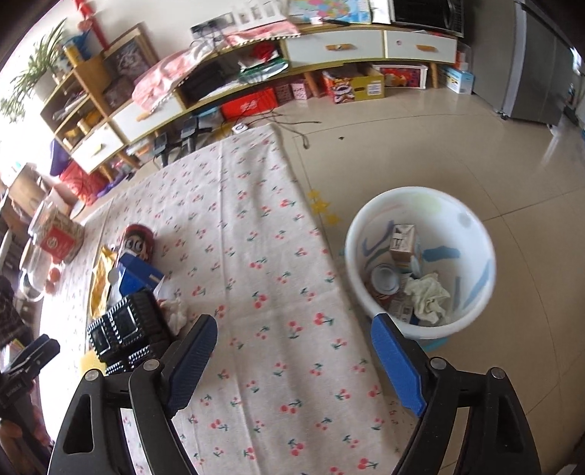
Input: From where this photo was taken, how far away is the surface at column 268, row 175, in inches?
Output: 13.1 inches
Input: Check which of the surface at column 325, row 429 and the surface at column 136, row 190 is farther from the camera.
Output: The surface at column 136, row 190
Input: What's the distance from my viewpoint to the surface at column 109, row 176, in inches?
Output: 44.2 inches
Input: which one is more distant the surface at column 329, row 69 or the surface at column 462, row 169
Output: The surface at column 329, row 69
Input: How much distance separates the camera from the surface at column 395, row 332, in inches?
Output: 3.4 inches
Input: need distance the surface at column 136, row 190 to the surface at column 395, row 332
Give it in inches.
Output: 20.3 inches
